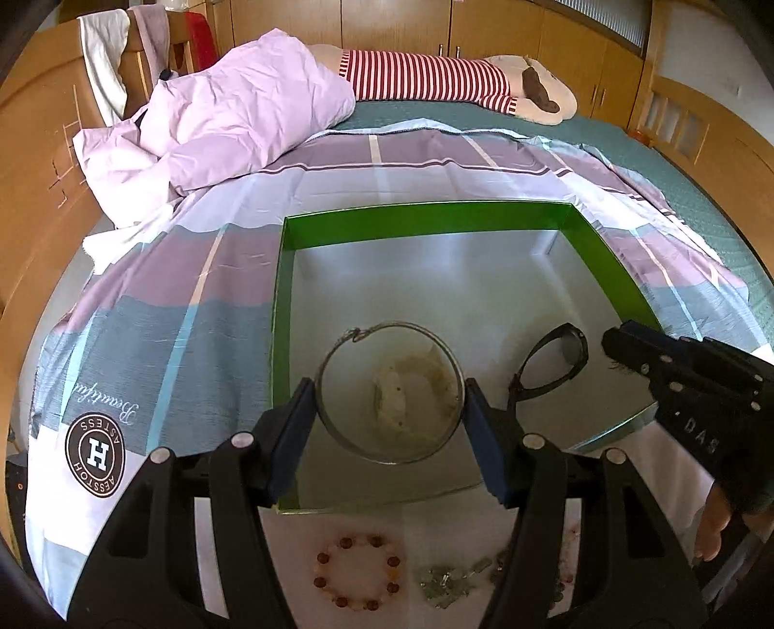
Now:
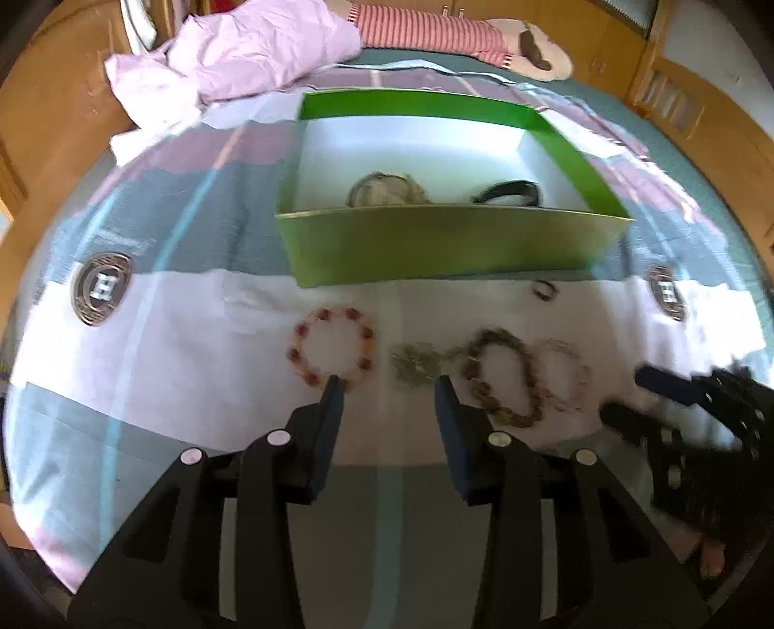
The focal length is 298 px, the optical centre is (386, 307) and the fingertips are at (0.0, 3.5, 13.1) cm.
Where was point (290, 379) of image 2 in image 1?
[321, 602]
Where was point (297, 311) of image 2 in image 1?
[317, 538]
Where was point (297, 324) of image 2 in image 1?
[320, 553]
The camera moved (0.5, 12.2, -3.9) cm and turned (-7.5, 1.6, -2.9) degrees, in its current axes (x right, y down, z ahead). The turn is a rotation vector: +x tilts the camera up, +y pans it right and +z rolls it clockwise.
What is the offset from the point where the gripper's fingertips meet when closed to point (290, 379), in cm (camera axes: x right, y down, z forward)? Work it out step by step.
Match in image 1: (321, 602)
Lens distortion: too large to triangulate
Depth by eye ≈ 17.6 cm
Right of the camera ≈ -6.0 cm
Down from the camera ≈ 4.5 cm
From the fingertips = (right, down, depth) − fingertips = (-6.0, 4.5, 17.6) − (0.0, 3.5, 13.1) = (-6.0, 1.0, 4.5) cm
If I closed now, would that point be between the fingertips? no
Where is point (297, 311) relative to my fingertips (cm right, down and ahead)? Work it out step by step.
Match in image 1: (317, 538)
Lens distortion: too large to triangulate
Depth by eye ≈ 20.0 cm
Right of the camera ≈ -6.2 cm
Down from the camera ≈ 0.3 cm
From the fingertips = (right, down, depth) − fingertips = (-6.2, 0.3, 20.0) − (0.0, 3.5, 13.1) = (-6.2, -3.2, 6.9) cm
If I closed now, would that point be between the fingertips? no
